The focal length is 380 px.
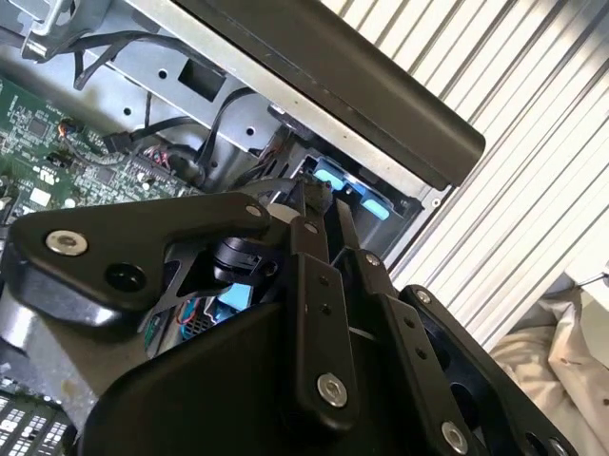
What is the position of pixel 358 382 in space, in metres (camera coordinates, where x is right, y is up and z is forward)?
(0.011, -0.032, 0.077)

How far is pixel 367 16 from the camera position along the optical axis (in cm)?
31.7

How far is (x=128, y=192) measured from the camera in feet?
1.059

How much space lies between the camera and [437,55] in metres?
0.336

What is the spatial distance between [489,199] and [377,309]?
348 mm

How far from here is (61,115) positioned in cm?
29.6

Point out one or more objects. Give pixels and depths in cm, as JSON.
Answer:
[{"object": "blue carriers", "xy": [376, 208], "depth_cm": 20.5}]

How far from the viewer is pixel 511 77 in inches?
13.81

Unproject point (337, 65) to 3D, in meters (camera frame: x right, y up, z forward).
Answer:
(0.015, 0.073, 0.169)

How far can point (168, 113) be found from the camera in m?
0.310

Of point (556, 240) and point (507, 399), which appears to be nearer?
point (507, 399)

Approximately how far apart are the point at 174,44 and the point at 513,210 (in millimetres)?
363

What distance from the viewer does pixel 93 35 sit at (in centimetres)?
19.8

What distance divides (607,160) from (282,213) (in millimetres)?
431

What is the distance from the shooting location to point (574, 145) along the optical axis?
38.3 cm

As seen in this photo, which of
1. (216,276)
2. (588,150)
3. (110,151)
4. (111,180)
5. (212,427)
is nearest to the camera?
(212,427)

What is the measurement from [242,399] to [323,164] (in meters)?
0.150

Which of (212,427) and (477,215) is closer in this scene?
(212,427)
